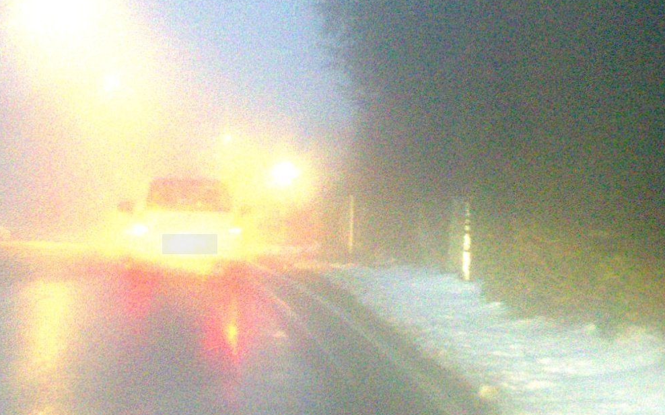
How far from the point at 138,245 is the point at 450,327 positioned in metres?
10.3

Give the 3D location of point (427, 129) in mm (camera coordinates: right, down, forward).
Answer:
(1357, -1102, 32897)

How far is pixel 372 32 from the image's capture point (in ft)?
142

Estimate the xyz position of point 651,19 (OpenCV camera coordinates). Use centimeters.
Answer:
(197, -116, 1421)

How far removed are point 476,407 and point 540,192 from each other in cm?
525

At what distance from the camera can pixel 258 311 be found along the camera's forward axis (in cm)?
3005

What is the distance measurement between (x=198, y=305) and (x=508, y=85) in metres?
10.6

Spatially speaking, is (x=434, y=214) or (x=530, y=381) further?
(x=434, y=214)

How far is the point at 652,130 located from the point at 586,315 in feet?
19.9

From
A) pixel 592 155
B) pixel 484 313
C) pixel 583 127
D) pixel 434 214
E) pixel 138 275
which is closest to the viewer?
pixel 592 155

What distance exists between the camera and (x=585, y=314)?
1980cm

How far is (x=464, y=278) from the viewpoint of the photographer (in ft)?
90.3

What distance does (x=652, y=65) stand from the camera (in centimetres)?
1416

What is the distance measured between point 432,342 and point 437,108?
1074 cm

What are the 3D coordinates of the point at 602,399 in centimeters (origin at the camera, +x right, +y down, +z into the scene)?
(173, 122, 1478)

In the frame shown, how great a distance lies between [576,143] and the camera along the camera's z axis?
17.4 metres

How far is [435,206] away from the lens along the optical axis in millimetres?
34472

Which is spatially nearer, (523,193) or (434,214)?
(523,193)

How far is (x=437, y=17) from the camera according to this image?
31256 millimetres

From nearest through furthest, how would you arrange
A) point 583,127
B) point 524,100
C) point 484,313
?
point 583,127 < point 524,100 < point 484,313

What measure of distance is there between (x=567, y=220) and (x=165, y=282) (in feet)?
39.6

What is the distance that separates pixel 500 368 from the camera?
1731 cm
